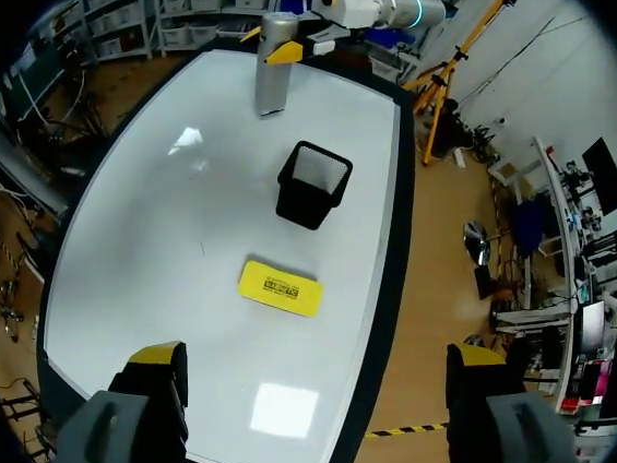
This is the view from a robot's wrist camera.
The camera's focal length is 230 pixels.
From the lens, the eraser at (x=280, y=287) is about 0.293m away.
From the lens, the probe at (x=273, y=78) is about 0.285m away.
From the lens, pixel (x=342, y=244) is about 0.360m away.
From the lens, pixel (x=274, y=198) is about 0.363m away.
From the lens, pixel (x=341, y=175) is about 0.310m away.
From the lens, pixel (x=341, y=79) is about 0.518m away.
